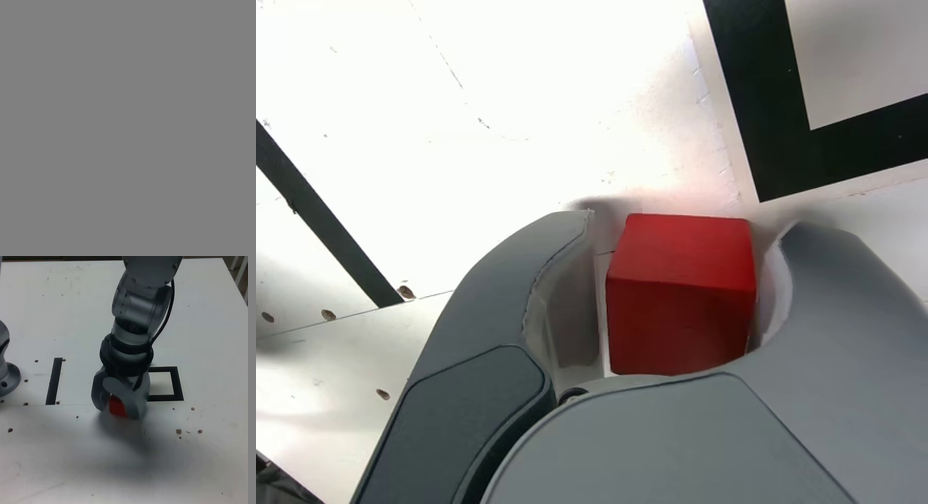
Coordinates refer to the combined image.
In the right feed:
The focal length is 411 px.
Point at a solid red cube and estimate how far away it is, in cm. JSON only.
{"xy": [683, 294], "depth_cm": 11.1}
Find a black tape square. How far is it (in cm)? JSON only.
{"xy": [782, 141], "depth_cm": 12.0}
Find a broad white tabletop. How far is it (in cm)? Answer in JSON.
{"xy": [496, 126], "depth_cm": 13.9}
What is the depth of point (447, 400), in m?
0.07
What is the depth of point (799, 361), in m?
0.06
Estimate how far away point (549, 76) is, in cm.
12.6
